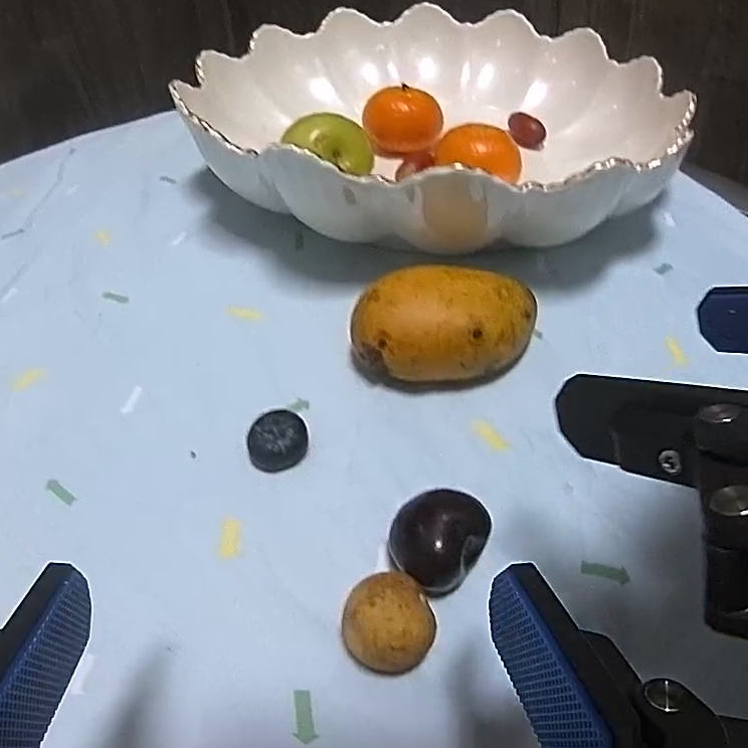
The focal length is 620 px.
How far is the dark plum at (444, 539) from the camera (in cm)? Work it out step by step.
True size ≈ 2.6 cm
Edge pixels: (402, 506), (474, 564)
Size in the image = √((474 - 402)² + (564 - 506)²) = 92 px
Distance = focal length · true size / size in the image = 620 · 2.6 / 92 = 17.5 cm
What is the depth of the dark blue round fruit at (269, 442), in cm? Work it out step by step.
True size ≈ 2.1 cm
Edge pixels: (248, 451), (306, 428)
Size in the image = √((306 - 248)² + (451 - 428)²) = 62 px
Distance = focal length · true size / size in the image = 620 · 2.1 / 62 = 21.0 cm
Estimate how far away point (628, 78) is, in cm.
30.0
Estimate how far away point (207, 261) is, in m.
0.299
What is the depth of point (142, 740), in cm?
15.0
